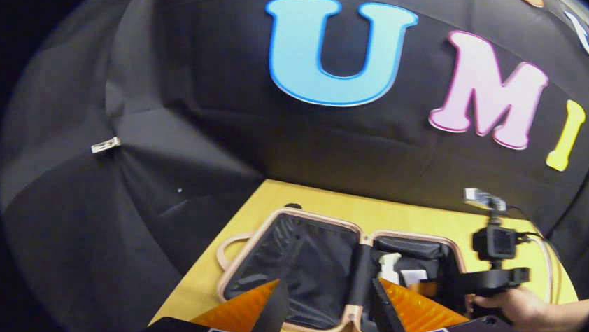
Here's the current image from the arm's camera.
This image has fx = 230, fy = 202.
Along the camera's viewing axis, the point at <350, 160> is 61.3 cm out.
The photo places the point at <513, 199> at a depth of 51.8 cm.
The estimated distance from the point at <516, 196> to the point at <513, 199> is 1.7 cm.
